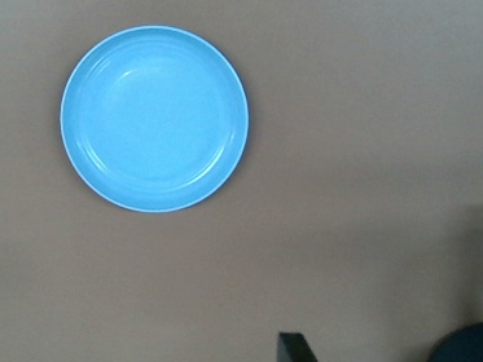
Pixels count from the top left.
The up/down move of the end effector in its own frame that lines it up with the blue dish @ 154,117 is 6.4 centimetres up.
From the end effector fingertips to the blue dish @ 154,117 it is 39.9 centimetres.
